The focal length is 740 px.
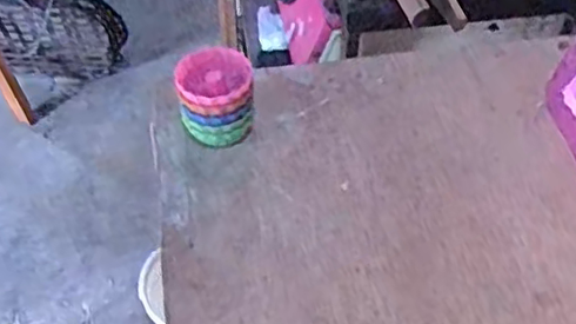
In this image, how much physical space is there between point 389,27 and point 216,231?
0.43 m

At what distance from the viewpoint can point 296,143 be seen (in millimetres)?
633

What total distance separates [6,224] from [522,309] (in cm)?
152.6

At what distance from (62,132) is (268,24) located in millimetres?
1089

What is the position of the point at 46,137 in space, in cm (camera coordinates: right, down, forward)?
(-66.2, -6.8, 202.8)

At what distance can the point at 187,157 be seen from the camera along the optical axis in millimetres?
634

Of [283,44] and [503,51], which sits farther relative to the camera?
[283,44]

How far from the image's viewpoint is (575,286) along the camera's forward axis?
54.7cm

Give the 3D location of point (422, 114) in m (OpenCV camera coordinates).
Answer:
(0.118, -0.041, 0.652)

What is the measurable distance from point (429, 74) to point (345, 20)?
22.8cm

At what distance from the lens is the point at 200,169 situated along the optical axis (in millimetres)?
619

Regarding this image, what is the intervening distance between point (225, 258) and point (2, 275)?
1.30 metres

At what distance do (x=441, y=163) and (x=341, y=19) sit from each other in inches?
13.07

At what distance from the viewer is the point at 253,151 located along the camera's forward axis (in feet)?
2.06

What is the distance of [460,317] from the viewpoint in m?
0.54

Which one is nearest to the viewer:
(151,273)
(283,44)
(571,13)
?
(571,13)

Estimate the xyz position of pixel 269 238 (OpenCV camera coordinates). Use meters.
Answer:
(-0.014, 0.059, 0.577)

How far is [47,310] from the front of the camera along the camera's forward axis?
1.64 metres

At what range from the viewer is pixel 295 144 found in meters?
0.63

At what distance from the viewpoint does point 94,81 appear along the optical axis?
7.181 feet

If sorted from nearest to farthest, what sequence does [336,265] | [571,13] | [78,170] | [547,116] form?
[336,265] < [547,116] < [571,13] < [78,170]

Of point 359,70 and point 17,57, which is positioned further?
point 17,57

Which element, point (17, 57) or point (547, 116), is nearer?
point (547, 116)
